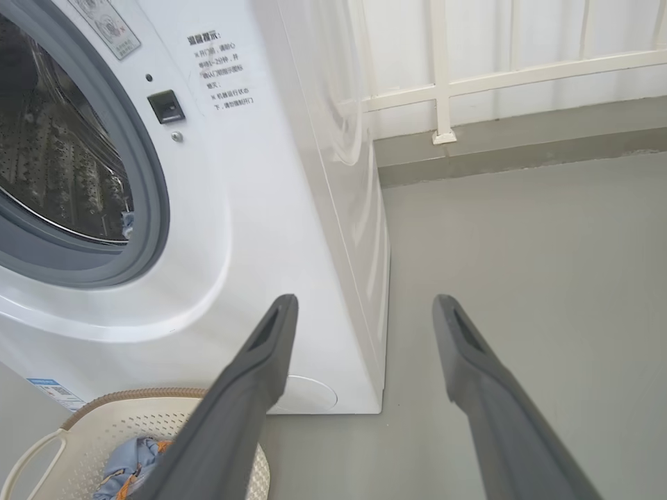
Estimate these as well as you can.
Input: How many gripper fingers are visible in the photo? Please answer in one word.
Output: Two
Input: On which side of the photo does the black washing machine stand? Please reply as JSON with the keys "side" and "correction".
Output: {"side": "left", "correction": "The washing machine is white, not black."}
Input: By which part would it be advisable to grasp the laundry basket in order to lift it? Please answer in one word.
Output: Handle
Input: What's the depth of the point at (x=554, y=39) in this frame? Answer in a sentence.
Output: Along the camera's viewing axis, the point at (x=554, y=39) is 84.6 cm out.
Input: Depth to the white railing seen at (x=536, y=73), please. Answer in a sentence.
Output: In camera coordinates, the white railing seen at (x=536, y=73) has a depth of 86.7 cm.
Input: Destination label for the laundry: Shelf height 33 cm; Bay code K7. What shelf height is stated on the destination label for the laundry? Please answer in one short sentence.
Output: The stated shelf height is 33 cm.
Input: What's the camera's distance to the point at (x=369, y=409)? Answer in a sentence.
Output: The range from the camera to the point at (x=369, y=409) is 45.9 cm.
